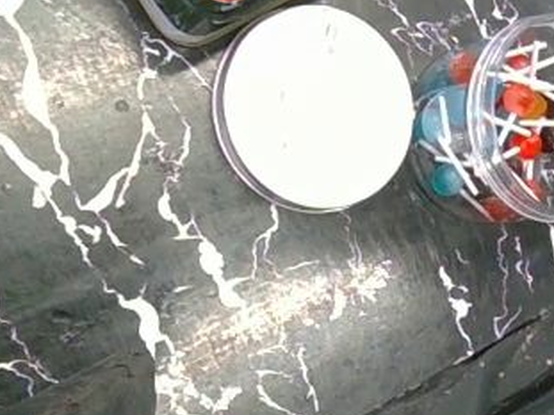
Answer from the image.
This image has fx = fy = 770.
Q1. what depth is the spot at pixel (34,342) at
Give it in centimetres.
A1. Around 29.0 cm.

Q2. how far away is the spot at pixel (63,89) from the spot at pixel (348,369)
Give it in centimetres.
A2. Around 15.8 cm.

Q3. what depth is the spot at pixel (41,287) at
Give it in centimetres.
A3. Around 29.2 cm.

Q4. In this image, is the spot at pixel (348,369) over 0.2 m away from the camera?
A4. Yes.

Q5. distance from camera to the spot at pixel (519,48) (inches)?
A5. Around 12.8 in.

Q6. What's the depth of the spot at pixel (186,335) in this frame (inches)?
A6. Around 12.1 in.

